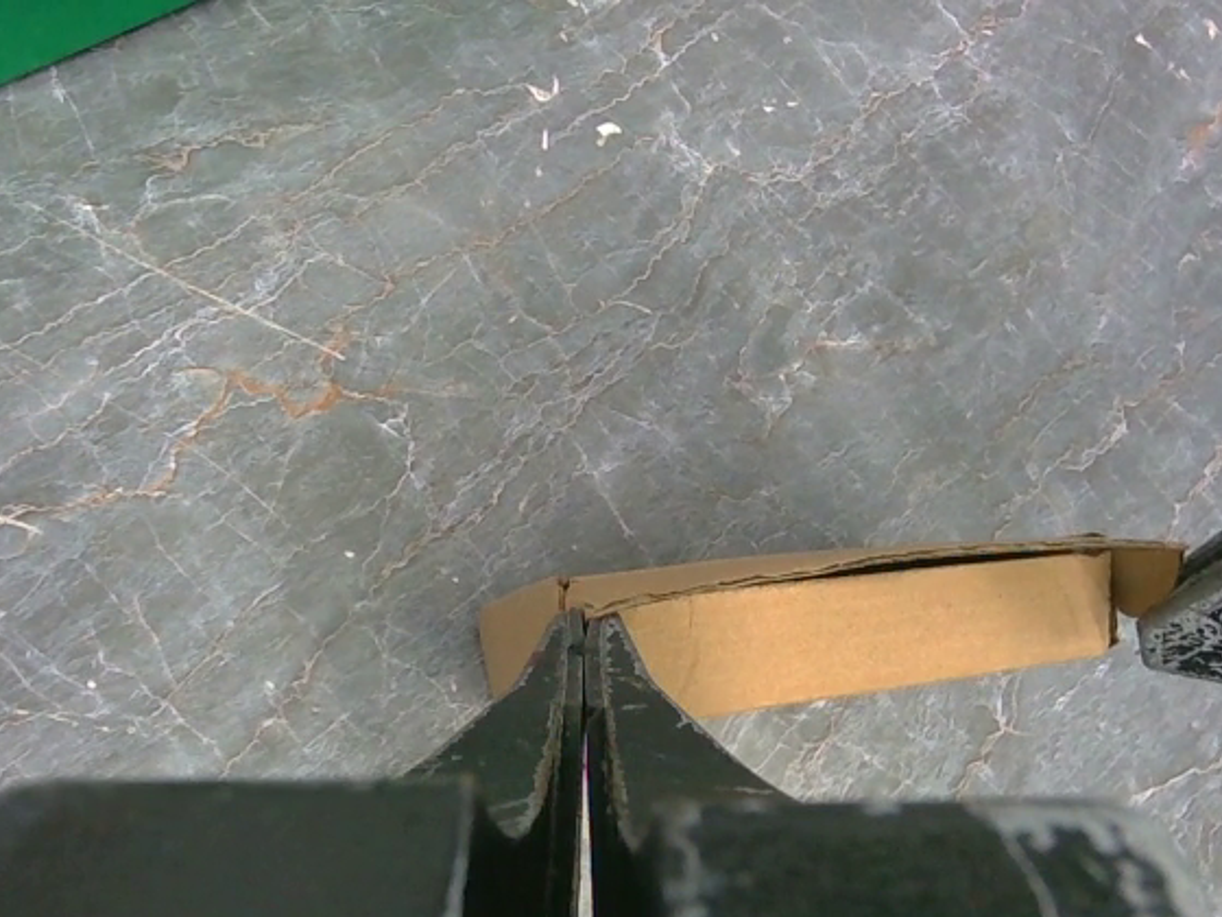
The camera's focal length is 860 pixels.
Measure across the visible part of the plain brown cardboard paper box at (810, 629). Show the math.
Physical size ≈ 15.7 cm
Opposite edges: (485, 658), (1161, 599)
Size in the image = √((1161 − 485)² + (658 − 599)²) = 679 px
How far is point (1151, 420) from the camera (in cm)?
32.3
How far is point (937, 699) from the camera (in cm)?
27.0
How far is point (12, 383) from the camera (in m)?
0.22
